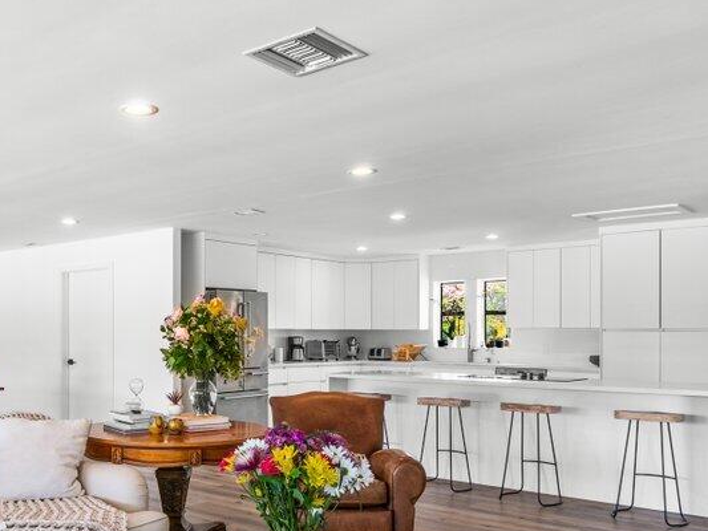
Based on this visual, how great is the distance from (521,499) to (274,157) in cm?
325

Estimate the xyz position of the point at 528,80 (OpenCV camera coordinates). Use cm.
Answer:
(66, -74, 343)

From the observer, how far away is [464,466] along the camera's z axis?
650cm

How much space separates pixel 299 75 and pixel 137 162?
172cm

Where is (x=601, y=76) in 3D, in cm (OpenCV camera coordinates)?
(94, -75, 344)

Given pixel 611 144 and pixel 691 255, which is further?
pixel 691 255

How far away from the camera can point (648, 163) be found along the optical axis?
5213mm

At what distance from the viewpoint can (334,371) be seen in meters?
9.90

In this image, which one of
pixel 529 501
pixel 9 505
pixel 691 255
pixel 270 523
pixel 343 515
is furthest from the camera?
pixel 691 255

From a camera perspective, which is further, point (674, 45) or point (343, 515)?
point (343, 515)

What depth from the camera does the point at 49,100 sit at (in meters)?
3.24

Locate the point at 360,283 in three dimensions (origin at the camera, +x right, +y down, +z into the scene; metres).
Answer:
(0.01, 0.27, 10.66)

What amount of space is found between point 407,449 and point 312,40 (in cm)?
456

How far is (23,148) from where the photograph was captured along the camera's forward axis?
13.1 feet

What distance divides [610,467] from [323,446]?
4.21 metres

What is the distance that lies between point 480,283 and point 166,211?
4.96 metres

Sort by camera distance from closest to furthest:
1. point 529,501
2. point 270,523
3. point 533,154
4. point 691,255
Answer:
point 270,523 < point 533,154 < point 529,501 < point 691,255

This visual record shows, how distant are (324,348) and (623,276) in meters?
3.76

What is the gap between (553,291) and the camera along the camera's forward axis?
31.0 ft

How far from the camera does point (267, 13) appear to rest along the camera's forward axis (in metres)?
2.56

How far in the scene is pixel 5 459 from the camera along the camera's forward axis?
10.5 feet

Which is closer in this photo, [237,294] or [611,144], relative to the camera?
[611,144]

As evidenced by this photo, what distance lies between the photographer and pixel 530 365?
961cm
